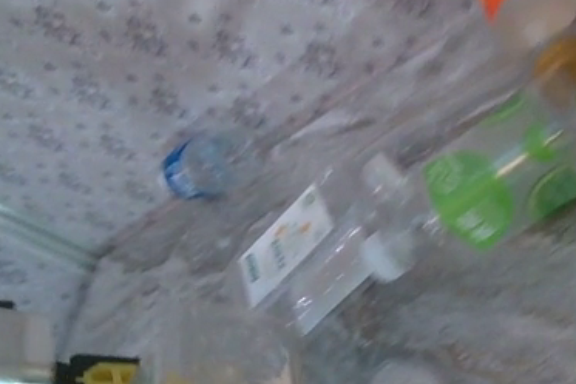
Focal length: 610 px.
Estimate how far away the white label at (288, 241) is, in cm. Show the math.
True span ≈ 8.8 cm
Edges: (244, 286), (325, 205)
Apparent span = √((325 − 244)² + (286 − 205)²) = 115 px
Depth = focal length × true span / apparent span = 610 × 8.8 / 115 = 46.7 cm
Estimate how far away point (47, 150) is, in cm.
74.4
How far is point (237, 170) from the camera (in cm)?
68.9
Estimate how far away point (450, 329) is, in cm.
36.5
